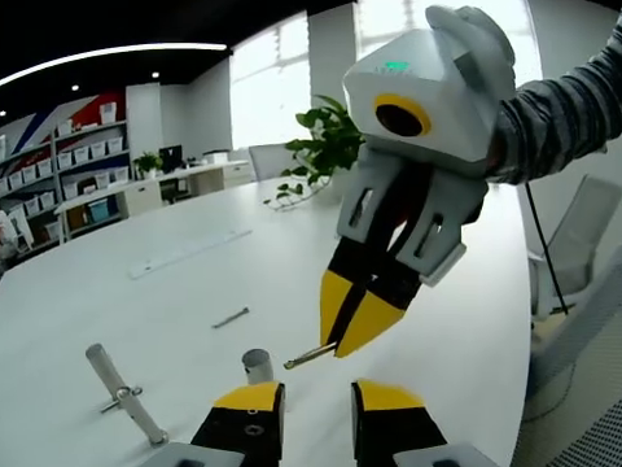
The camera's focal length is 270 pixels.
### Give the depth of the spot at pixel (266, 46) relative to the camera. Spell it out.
Three hundred twenty-seven centimetres

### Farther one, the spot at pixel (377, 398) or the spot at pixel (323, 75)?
The spot at pixel (323, 75)

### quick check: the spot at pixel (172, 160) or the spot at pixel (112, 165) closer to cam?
The spot at pixel (172, 160)

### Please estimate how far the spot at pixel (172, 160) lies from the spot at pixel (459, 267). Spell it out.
Three hundred seventy-three centimetres

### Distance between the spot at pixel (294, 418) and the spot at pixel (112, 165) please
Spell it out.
Five hundred twenty-six centimetres

